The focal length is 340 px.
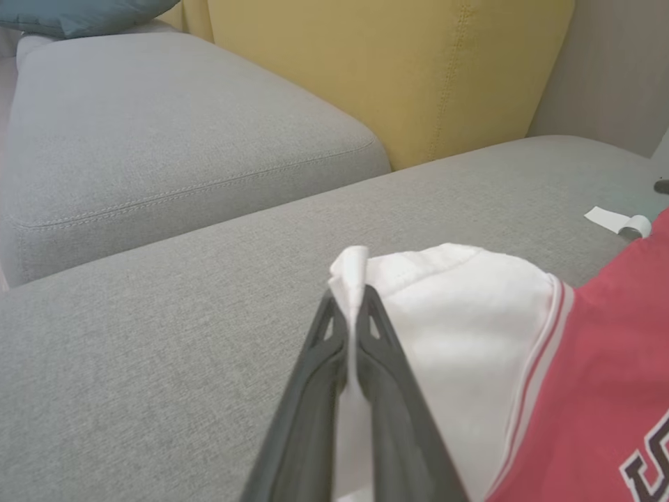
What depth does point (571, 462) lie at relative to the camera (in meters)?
0.15

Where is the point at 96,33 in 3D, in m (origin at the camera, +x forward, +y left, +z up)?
(1.134, 0.778, 0.711)

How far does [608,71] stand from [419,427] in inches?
30.59

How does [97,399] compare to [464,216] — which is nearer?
[97,399]

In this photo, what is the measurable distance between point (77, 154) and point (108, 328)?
34.5 centimetres

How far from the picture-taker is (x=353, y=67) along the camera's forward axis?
0.66 meters

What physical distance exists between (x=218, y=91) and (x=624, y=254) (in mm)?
644

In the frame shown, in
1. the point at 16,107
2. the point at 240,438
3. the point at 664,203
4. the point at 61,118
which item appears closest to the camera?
the point at 240,438

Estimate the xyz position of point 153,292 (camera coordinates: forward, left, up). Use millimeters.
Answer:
(240, 126, -29)

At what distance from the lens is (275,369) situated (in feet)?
0.61

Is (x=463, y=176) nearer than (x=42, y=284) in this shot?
No

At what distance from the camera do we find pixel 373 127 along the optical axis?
26.06 inches

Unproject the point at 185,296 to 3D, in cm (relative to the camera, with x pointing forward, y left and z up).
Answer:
(23.4, 10.1, -3.1)

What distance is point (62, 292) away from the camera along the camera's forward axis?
250mm

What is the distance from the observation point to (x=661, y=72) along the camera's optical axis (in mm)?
515

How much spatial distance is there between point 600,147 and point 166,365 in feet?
2.13

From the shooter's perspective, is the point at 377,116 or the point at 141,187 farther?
the point at 377,116

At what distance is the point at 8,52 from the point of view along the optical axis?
2449 millimetres

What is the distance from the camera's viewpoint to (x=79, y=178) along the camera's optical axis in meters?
0.41

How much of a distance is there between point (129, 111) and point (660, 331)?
675 millimetres

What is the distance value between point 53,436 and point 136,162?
0.36 metres

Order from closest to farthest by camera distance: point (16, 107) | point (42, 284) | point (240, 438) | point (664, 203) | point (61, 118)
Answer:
point (240, 438)
point (42, 284)
point (664, 203)
point (61, 118)
point (16, 107)

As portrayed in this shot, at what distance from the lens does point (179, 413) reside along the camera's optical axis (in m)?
0.17
